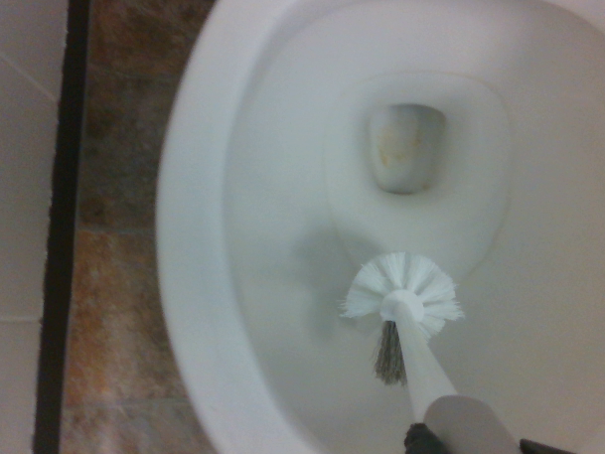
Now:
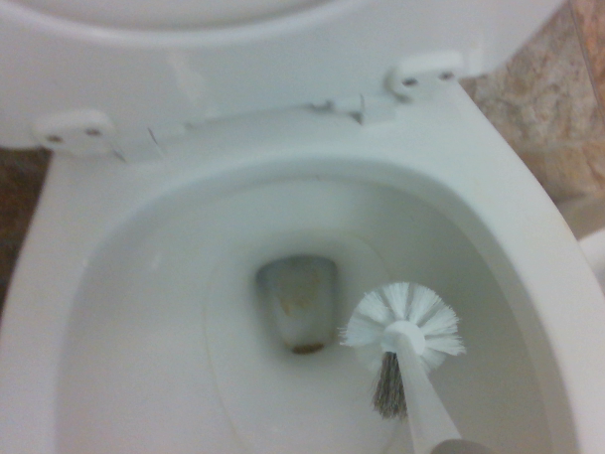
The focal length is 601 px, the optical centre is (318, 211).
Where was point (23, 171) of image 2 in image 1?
[128, 35]
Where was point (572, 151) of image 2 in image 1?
out of view
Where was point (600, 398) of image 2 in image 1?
out of view
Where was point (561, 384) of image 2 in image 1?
out of view
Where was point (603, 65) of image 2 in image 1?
out of view
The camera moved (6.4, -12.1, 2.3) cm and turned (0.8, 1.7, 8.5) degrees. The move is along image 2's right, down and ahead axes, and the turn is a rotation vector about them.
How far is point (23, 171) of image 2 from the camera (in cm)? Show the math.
Same point in image 1: (128, 35)
Lens distortion: small
With the camera's turn undone = (128, 35) rotated by (-0.8, -1.7, -8.5) degrees = (85, 74)
Shift in y = 74 - 171 = -97 px
Pixels from centre = 74 - 211 = -137 px
Depth = (focal length * move down - pixels from centre * move ahead) / shift = (601 * (-12.1) - (-137) * 2.3) / (-97) = (-7272.1 - (-315.1)) / (-97) = -6957 / (-97) = 71.7 cm
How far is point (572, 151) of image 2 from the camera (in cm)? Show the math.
Same point in image 1: out of view, so can't triangulate
Estimated depth ≈ 72.1 cm
